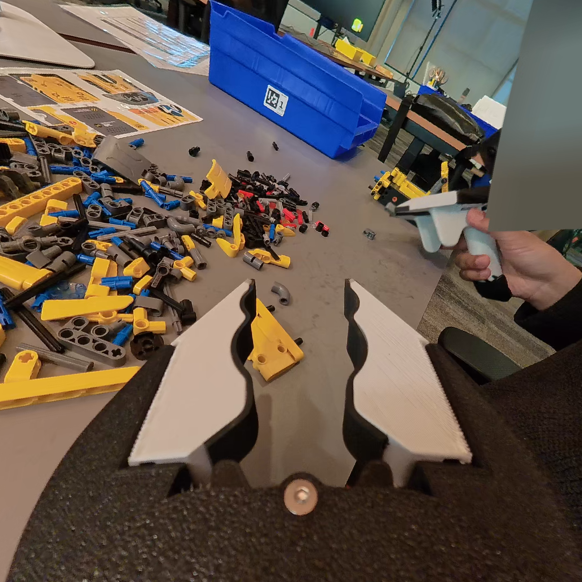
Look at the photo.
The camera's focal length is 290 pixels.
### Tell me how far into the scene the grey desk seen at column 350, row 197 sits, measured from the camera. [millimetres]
Roughly 436 mm.

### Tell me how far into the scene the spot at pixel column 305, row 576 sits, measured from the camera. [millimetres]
Roughly 40 mm.

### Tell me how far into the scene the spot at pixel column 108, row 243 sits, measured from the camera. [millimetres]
Roughly 196 mm.

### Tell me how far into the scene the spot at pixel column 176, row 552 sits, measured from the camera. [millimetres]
Roughly 43 mm.

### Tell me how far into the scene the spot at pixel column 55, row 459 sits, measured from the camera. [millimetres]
Roughly 114 mm.

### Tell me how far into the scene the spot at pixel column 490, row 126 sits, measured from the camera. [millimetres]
Roughly 2000 mm.

